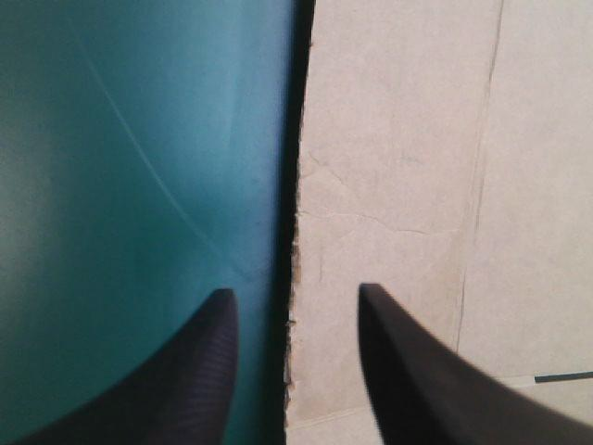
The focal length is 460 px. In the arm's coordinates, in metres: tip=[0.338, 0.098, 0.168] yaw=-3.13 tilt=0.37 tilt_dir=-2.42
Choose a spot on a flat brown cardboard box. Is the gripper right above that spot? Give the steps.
Flat brown cardboard box: at (398, 185)
Spot straight below the gripper: (239, 248)
Gap right in the picture ≈ 0.079 m
Gap up in the picture ≈ 0.024 m
Picture right, in the arm's axes = (cos(yaw), sin(yaw)) = (cos(-3.13), sin(-3.13)) = (-1.000, -0.012)
Picture up, in the arm's axes = (-sin(yaw), cos(yaw)) = (0.012, -1.000)
Move = gap right × picture right + gap up × picture up = 0.079 × (-1.000, -0.012) + 0.024 × (0.012, -1.000) = (-0.079, -0.025) m
Goal = tip + move = (0.338, 0.098) + (-0.079, -0.025) = (0.259, 0.073) m
Distance to move = √((-0.079)² + (-0.025)²) = 0.083 m
Lined up (within 0.02 m)? 0.083 ≥ 0.02, so no
